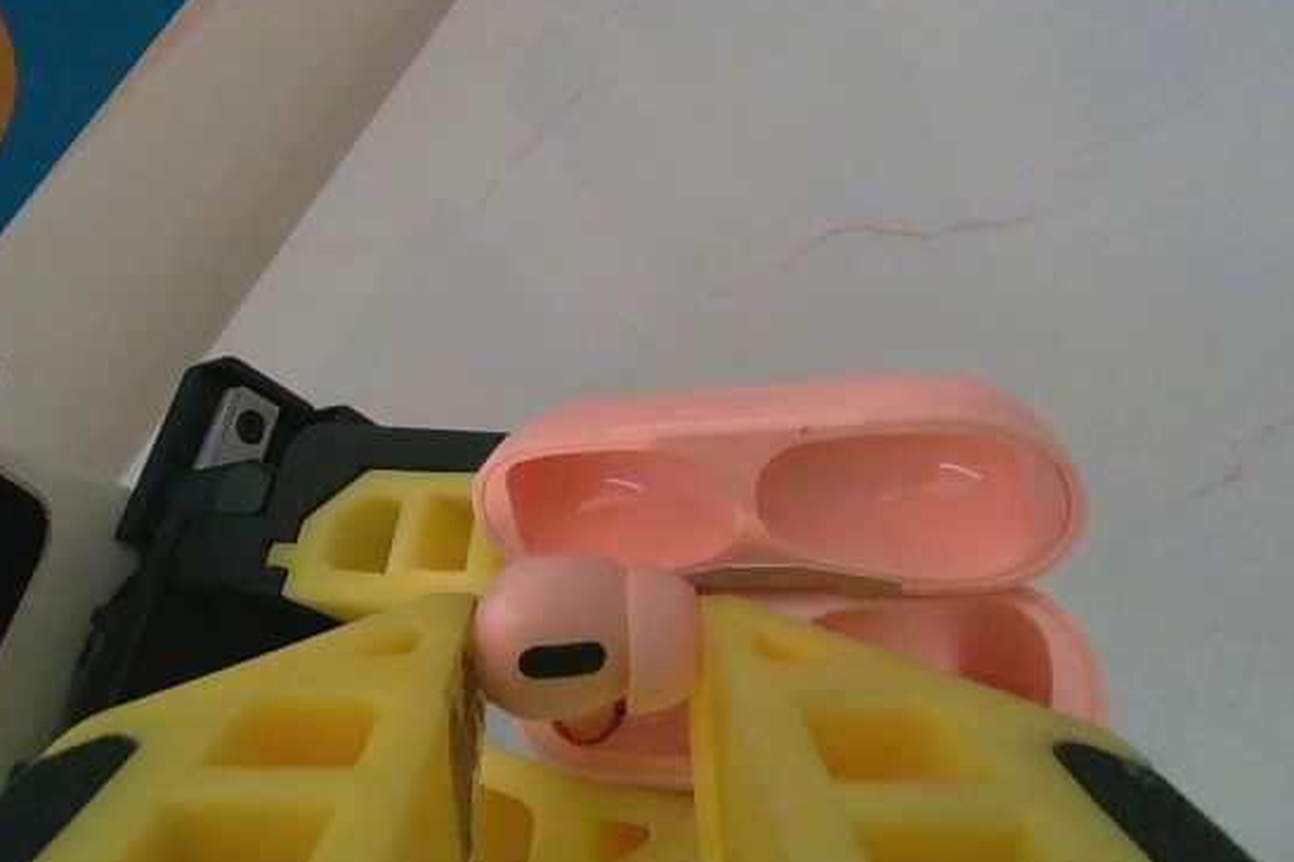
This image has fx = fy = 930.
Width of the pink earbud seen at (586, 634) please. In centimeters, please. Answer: 2.0 centimeters.
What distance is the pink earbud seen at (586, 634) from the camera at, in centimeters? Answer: 8.0 centimeters.
